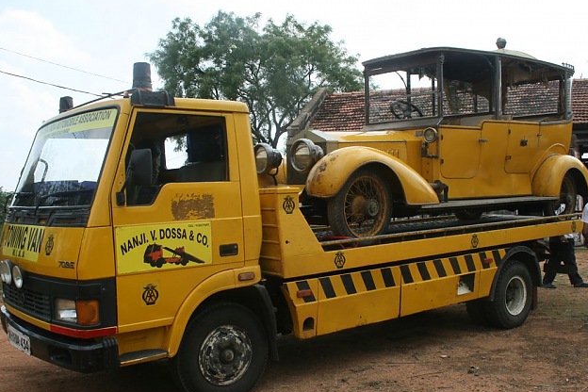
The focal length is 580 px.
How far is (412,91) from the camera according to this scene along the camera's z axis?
7016mm

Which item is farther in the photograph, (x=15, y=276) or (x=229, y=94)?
(x=229, y=94)

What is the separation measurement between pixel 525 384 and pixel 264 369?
222 centimetres

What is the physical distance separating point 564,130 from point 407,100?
2.57 meters

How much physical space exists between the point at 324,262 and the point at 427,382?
4.51 ft

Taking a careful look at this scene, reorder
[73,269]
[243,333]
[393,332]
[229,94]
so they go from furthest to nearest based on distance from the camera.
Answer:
1. [229,94]
2. [393,332]
3. [243,333]
4. [73,269]

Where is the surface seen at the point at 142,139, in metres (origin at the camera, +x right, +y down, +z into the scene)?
(-1.12, -0.42, 4.34)

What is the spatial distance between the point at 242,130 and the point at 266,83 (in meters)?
20.5

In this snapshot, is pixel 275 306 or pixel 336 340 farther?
pixel 336 340

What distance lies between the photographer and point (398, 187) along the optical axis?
5.80 m

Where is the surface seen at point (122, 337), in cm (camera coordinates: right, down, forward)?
(-120, 99, 407)

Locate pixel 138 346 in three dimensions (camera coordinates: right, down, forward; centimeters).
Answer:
(-111, 108, 415)

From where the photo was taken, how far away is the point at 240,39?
2501 centimetres

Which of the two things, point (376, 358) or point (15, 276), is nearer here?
point (15, 276)

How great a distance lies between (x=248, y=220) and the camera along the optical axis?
466 centimetres

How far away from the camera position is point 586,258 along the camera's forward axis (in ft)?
43.3

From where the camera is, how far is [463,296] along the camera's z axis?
6328mm

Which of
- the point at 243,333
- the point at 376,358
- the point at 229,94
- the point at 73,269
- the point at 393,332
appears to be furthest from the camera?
the point at 229,94

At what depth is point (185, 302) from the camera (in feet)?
13.9

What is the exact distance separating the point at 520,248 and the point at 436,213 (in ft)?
3.83

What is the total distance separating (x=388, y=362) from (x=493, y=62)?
12.6 ft

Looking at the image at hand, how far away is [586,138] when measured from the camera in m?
15.8

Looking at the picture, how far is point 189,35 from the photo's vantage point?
24.9 metres
